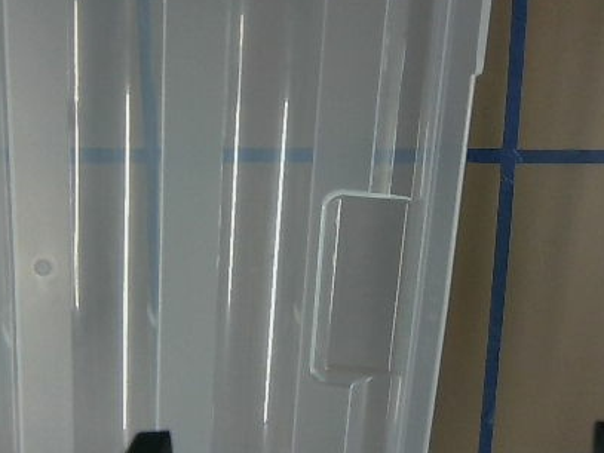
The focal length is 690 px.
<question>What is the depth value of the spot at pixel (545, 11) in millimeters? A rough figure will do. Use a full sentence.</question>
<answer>The camera's distance to the spot at pixel (545, 11) comes out to 433 mm.</answer>
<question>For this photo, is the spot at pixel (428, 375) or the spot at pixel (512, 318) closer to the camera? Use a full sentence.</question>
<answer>Comparing the spot at pixel (428, 375) with the spot at pixel (512, 318), the nearer to the camera is the spot at pixel (428, 375).</answer>
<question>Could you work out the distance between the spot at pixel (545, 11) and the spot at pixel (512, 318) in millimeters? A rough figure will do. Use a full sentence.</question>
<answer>A string stretched from the spot at pixel (545, 11) to the spot at pixel (512, 318) would measure 217 mm.</answer>
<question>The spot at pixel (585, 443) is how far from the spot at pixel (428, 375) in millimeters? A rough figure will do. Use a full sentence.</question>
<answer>Going straight from the spot at pixel (428, 375) to the spot at pixel (585, 443) covers 299 mm.</answer>
